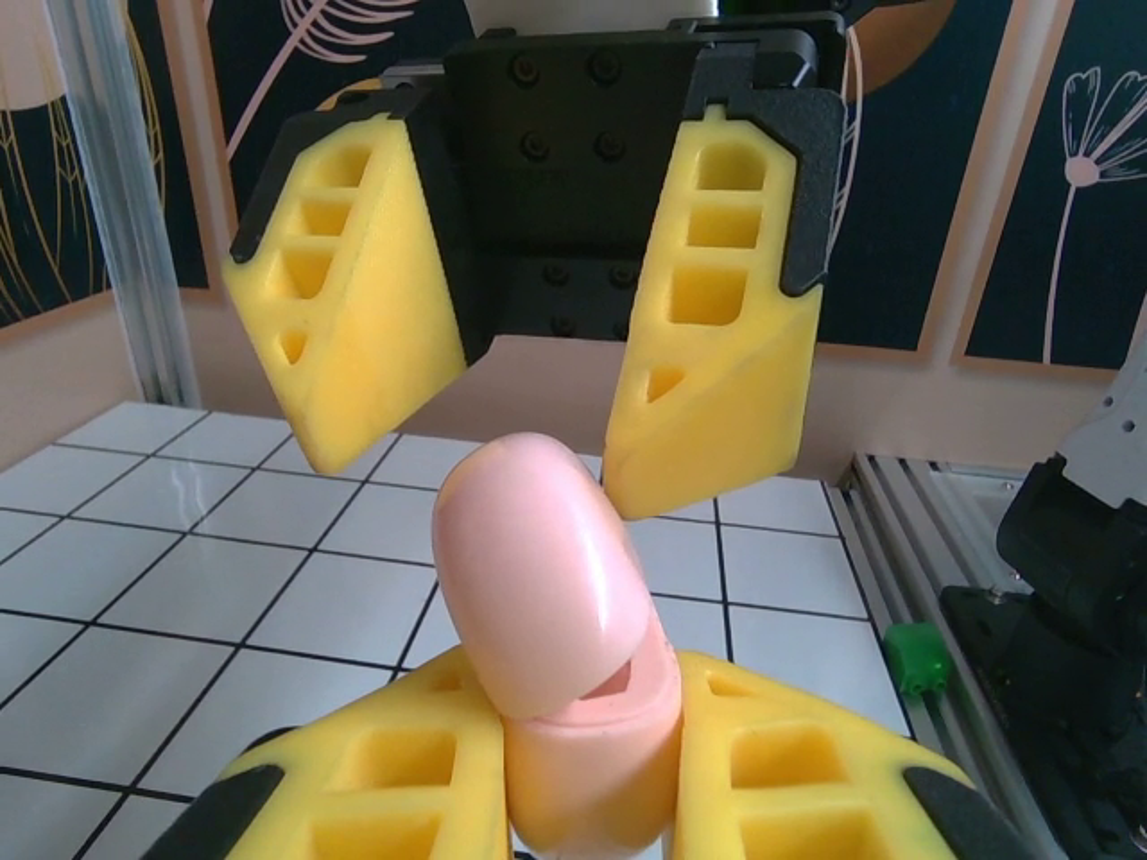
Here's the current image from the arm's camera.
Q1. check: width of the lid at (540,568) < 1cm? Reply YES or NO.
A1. NO

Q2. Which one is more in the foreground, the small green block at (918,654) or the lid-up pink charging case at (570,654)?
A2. the lid-up pink charging case

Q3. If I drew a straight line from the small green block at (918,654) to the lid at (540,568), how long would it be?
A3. 45.2cm

